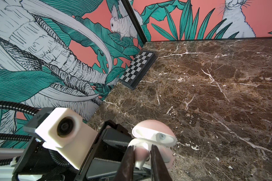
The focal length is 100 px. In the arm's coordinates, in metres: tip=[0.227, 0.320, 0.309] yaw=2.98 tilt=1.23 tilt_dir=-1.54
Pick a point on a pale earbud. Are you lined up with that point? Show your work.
Pale earbud: pixel (142, 155)
Spot straight below the gripper: (189, 175)
Offset right in the picture ≈ -0.001 m
Offset up in the picture ≈ -0.003 m
Picture right, in the arm's axes = (cos(yaw), sin(yaw)) = (cos(2.98), sin(2.98)) = (-0.987, 0.161)
Picture up, in the arm's axes = (-sin(yaw), cos(yaw)) = (-0.161, -0.987)
Move = offset right × picture right + offset up × picture up = -0.001 × (-0.987, 0.161) + (-0.003) × (-0.161, -0.987) = (0.001, 0.003) m
Goal = tip + move = (0.227, 0.320) + (0.001, 0.003) = (0.228, 0.323) m
Length of the move = √(0.001² + 0.003²) = 0.003 m
Lined up (within 0.02 m)? 0.003 < 0.02, so yes
